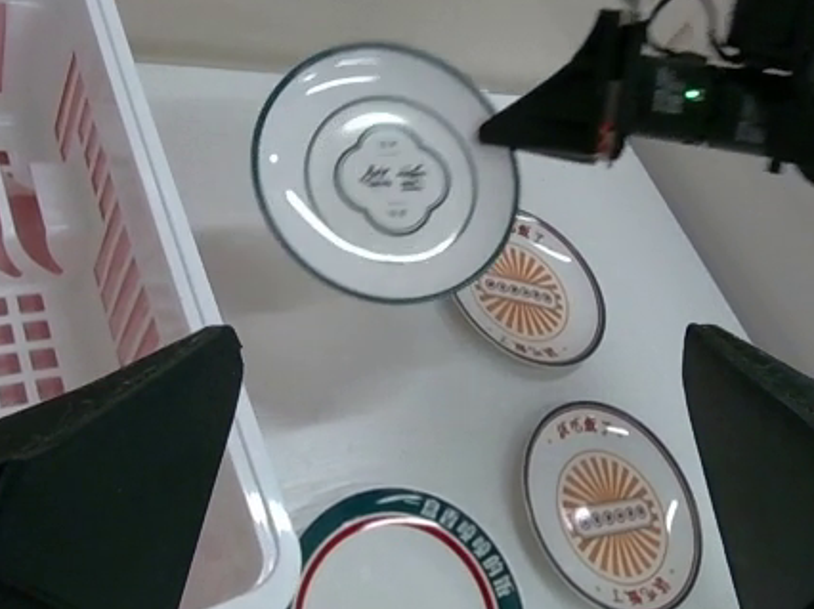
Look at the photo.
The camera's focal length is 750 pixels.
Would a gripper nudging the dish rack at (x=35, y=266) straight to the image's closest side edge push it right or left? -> Left.
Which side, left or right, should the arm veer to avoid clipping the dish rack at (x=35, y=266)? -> Right.
